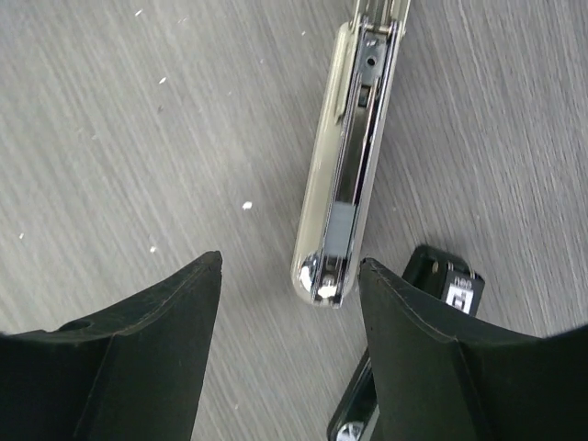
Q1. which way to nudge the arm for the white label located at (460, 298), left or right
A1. right

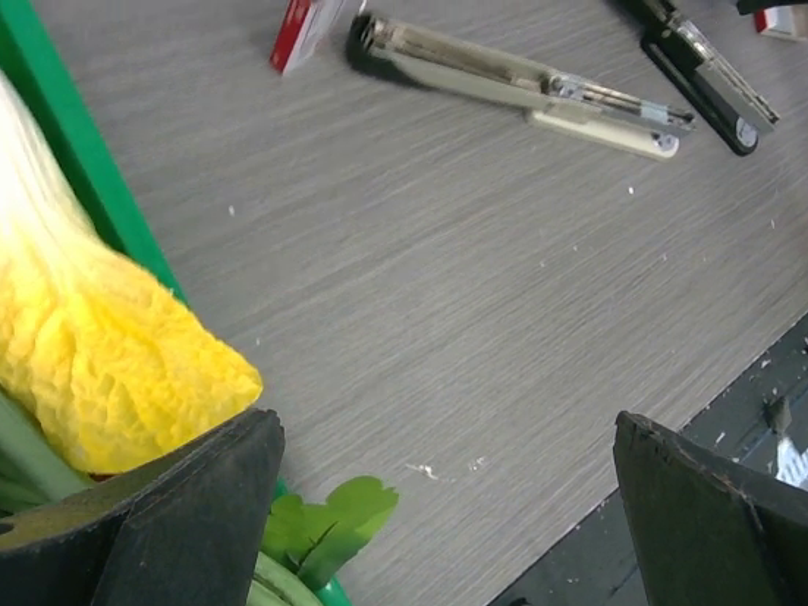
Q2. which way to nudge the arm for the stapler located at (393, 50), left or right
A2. left

